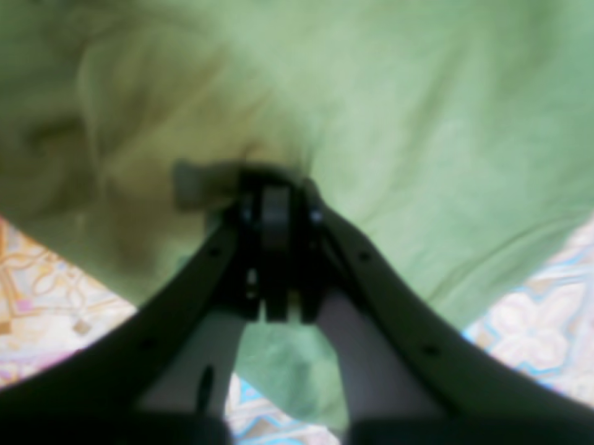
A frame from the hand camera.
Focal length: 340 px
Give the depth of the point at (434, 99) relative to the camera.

16.6cm

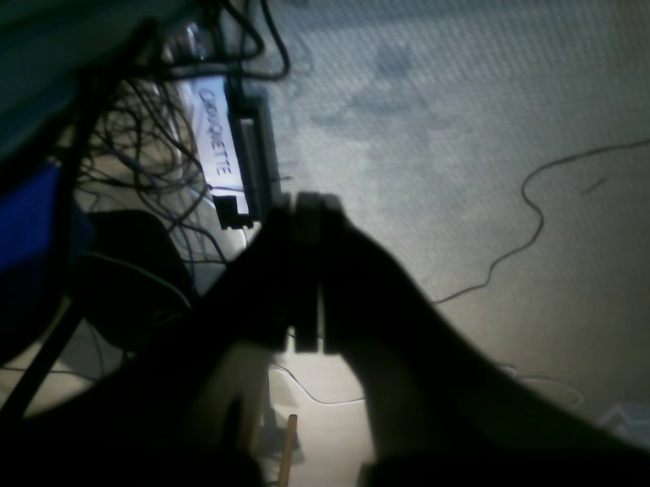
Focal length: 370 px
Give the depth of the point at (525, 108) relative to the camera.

56.8cm

